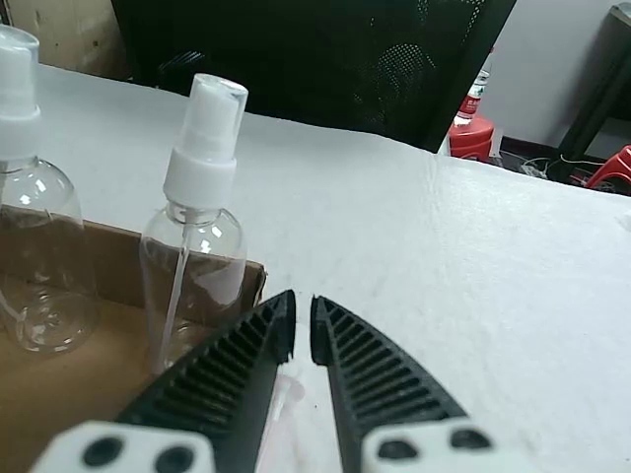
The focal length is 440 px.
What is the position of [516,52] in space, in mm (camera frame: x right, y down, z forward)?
(758, -731, 1768)

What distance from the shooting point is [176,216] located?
0.156 metres

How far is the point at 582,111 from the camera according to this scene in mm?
1829

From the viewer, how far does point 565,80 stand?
5.939 feet

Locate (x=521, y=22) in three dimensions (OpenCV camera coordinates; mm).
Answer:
(747, -818, 1698)

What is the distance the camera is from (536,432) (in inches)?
9.36

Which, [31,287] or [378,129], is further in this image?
[378,129]

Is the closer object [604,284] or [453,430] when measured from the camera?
[453,430]

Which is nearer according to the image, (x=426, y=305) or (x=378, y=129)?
(x=426, y=305)

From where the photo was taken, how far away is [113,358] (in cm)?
22.3

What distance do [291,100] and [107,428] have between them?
53.2 centimetres

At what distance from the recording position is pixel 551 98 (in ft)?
6.110

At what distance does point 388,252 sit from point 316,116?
0.305 m

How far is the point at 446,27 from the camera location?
0.462 meters

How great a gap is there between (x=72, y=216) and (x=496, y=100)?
199.6 cm

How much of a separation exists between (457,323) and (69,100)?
1.253 ft

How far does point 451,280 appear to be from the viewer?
1.032 ft

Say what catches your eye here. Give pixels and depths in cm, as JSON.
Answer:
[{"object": "black chair", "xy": [316, 59], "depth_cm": 51.8}, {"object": "capped bottle", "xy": [197, 247], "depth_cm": 15.8}]
